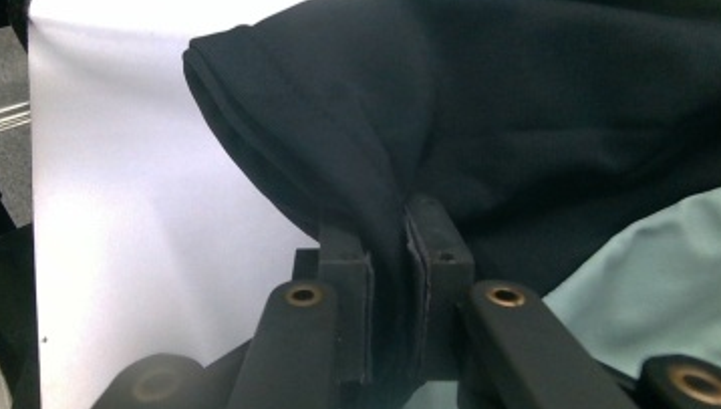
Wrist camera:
Which is nearer to us in this shot, the surface at <305, 186> or the surface at <25, 297>?
Answer:
surface at <305, 186>
What depth would a depth sensor at the camera report for the surface at <434, 367>? [inches]
Answer:
3.2
Say the depth of the surface at <139, 266>. [inches]
Answer:
7.1
Distance, the surface at <25, 297> to the surface at <564, 353>? [inches]
Answer:
12.0
